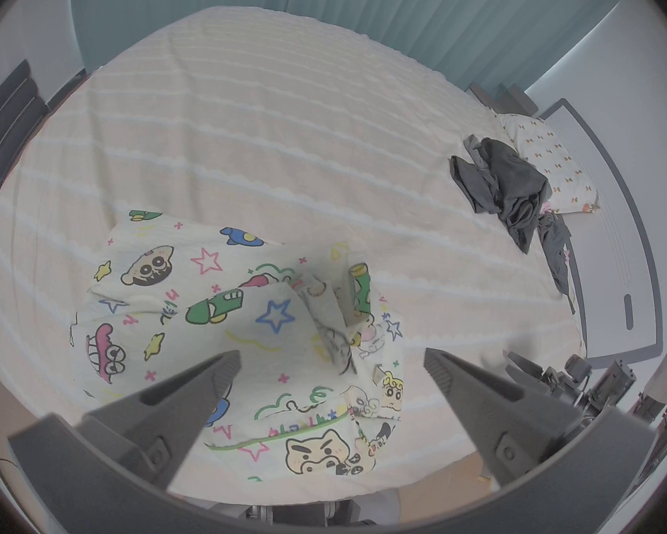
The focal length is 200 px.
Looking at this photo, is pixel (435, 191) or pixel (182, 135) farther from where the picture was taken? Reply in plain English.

Pixel (435, 191) is the farther one.

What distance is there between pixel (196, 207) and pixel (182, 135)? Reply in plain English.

About 13.2 cm apart.

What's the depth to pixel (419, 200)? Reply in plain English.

31.1 cm.

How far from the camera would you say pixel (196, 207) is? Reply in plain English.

I'd estimate 19.4 cm.

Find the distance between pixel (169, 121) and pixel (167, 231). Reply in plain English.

Close to 20.7 cm.

